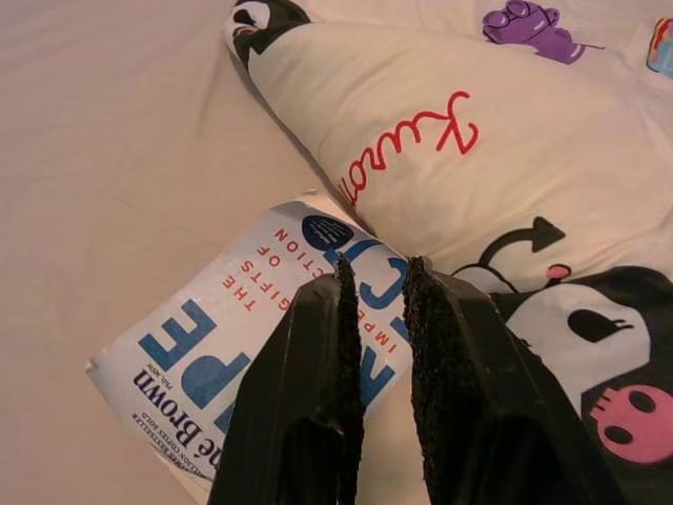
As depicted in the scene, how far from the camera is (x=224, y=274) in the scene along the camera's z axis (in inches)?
10.54

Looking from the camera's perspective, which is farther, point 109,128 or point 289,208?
point 109,128

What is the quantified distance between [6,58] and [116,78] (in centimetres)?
10.2

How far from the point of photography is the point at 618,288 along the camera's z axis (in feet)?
0.713

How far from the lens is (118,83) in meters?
0.385

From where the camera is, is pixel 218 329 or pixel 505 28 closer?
pixel 218 329

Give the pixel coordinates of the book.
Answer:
[251,347]

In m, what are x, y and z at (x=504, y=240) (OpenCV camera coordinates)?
(0.096, -0.004, 0.241)

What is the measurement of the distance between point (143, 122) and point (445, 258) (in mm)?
281

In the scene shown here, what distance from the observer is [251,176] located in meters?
0.348

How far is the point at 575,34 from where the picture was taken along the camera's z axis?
1.347 ft

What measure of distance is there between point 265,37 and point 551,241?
0.824ft

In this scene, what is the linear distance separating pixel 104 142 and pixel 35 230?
9.1cm

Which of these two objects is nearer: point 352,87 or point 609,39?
point 352,87

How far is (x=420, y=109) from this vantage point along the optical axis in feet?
0.902

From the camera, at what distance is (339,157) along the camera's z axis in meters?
0.309

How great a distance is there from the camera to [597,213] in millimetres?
238

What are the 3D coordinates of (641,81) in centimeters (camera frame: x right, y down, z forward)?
(28.5, -15.5, 39.4)
